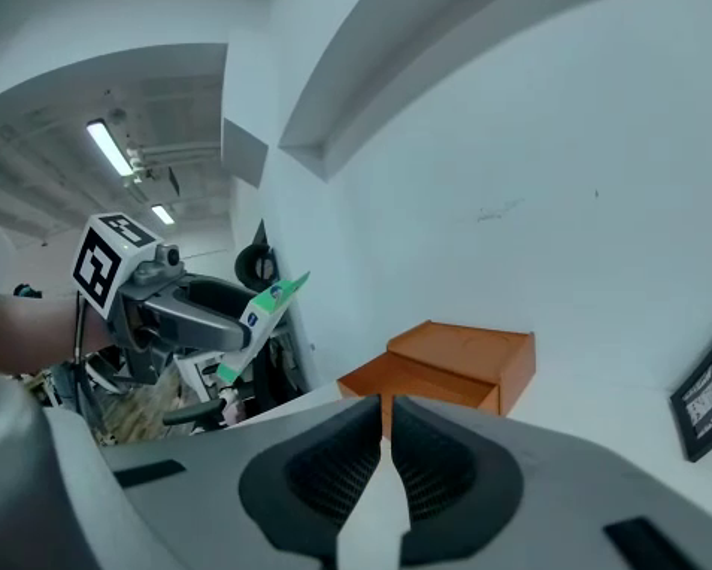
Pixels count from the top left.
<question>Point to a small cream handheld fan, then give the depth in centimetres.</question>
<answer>no small cream handheld fan in this image</answer>
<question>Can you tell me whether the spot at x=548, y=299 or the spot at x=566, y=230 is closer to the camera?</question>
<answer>spot at x=566, y=230</answer>
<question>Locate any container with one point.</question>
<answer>x=450, y=361</answer>
